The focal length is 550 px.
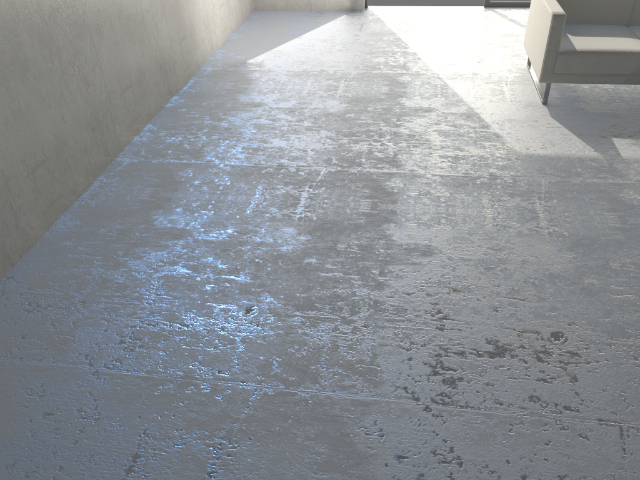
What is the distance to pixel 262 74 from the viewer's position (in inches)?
176

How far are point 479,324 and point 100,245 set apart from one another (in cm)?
178

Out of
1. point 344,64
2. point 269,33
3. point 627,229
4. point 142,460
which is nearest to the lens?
point 142,460

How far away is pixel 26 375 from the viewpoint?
2.04m

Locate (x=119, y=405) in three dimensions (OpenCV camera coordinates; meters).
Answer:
(-0.69, 0.57, 1.91)

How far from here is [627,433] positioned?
176 cm

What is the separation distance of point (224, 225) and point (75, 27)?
1.32m

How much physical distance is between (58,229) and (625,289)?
2.64 metres

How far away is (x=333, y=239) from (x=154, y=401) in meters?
1.11

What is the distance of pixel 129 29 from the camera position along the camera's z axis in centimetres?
346

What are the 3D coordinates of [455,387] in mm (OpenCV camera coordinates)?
(472, 511, 1925)

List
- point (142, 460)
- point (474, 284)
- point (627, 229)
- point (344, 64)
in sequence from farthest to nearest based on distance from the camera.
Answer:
1. point (344, 64)
2. point (627, 229)
3. point (474, 284)
4. point (142, 460)

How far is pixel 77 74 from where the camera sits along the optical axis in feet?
9.69

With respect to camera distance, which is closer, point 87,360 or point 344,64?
point 87,360

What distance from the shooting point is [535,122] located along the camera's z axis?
357cm

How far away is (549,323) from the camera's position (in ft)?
7.06

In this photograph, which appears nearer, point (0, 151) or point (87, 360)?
point (87, 360)

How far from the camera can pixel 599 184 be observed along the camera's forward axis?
2.95m

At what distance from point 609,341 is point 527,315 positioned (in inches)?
11.7

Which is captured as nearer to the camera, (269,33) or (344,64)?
(344,64)

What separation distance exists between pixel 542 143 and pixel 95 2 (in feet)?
8.87

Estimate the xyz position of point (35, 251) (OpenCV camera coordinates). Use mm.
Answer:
(-1358, 55, 2651)

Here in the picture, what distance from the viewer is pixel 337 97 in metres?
4.03
